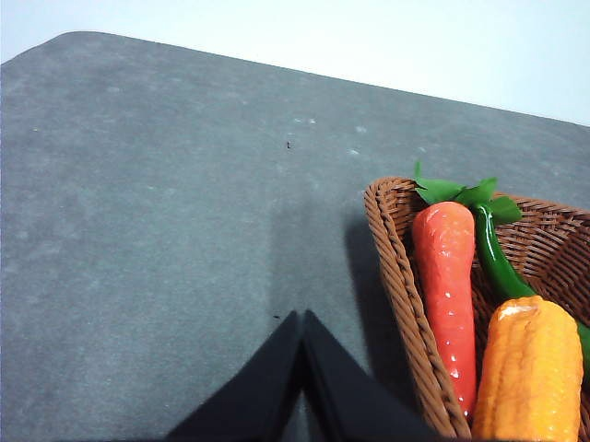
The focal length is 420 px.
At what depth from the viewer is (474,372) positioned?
0.741 ft

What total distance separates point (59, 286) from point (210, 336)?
0.098m

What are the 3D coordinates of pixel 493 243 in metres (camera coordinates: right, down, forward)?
(0.134, 0.017, 0.302)

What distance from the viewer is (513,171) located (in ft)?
1.780

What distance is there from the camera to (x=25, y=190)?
0.323 metres

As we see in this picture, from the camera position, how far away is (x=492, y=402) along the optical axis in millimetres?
198

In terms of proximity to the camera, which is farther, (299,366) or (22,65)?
(22,65)

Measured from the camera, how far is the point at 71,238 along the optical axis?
0.959ft

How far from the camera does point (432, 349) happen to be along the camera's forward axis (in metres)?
0.190

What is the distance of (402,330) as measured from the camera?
0.203 m

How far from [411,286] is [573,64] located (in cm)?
69.5

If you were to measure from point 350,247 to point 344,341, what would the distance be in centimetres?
9.8

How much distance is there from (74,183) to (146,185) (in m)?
0.054

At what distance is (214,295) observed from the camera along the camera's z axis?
0.910 feet

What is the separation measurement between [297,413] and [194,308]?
9.1cm

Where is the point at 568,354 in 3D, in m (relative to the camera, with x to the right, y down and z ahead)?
(0.133, 0.068, 0.213)

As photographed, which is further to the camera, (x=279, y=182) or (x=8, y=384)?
(x=279, y=182)

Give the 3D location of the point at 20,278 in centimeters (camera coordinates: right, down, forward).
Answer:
(-17.5, 3.6, 25.7)

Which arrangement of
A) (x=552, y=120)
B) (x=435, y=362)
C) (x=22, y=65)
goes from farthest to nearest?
(x=552, y=120), (x=22, y=65), (x=435, y=362)

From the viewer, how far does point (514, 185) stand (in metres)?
0.508

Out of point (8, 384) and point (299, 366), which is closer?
point (299, 366)

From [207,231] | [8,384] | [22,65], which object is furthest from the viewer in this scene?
[22,65]

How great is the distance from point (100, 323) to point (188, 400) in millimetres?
71
